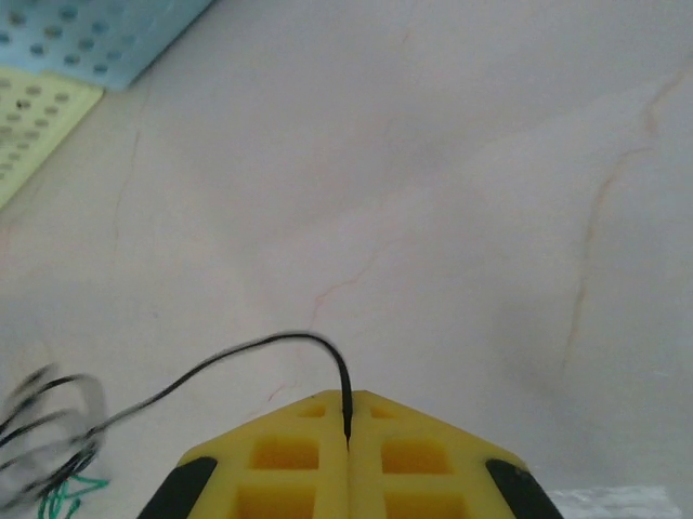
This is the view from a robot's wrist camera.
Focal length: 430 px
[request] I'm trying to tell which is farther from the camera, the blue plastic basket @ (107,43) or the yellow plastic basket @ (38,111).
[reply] The yellow plastic basket.
